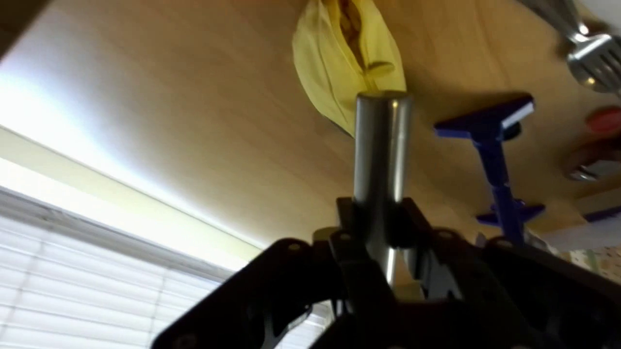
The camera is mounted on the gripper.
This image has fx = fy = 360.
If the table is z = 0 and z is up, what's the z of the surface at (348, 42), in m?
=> It's 0.060 m up.
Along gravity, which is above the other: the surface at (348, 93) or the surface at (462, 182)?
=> The surface at (348, 93) is higher.
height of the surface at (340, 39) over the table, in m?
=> Its height is 0.065 m.
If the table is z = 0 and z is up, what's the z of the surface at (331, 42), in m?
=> It's 0.064 m up.
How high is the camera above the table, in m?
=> The camera is at 0.263 m.
